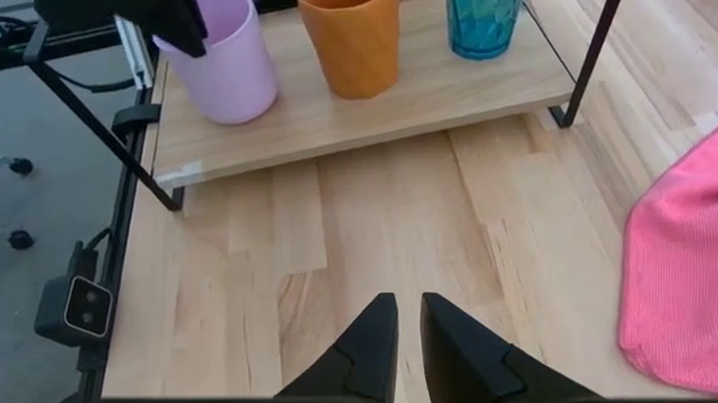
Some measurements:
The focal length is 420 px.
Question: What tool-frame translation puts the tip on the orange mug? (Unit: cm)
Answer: Travel 2.7 cm left, 9.6 cm up and 27.5 cm forward.

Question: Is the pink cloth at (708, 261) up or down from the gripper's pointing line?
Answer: For pointing at the pink cloth at (708, 261), the required vertical shift in the gripper frame is down.

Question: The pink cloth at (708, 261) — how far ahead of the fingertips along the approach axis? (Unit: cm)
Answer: 19.6 cm from the fingertips.

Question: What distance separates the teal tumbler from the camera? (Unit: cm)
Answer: Close to 37.8 cm.

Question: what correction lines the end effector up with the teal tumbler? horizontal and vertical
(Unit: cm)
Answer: 7.7 cm right and 10.1 cm up, roughly.

